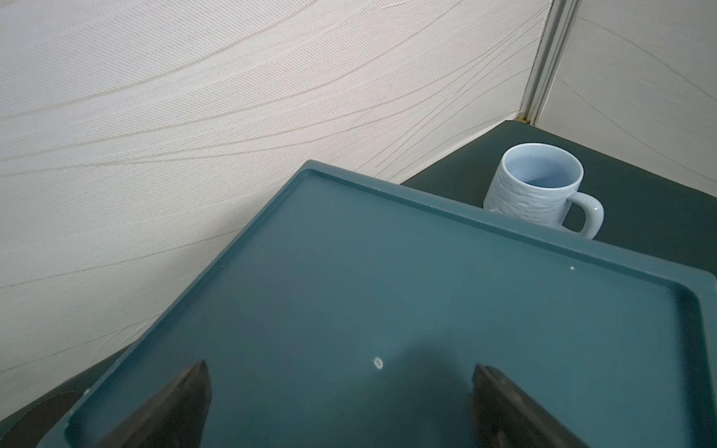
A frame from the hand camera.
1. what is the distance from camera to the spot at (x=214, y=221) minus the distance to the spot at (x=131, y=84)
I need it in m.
about 0.114m
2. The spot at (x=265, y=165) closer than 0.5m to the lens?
yes
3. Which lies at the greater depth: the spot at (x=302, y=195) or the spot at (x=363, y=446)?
the spot at (x=302, y=195)
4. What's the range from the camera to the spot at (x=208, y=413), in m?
about 0.099m
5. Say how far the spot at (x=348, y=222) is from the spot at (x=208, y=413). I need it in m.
about 0.100m
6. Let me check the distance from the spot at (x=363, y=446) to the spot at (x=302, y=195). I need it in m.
about 0.122m
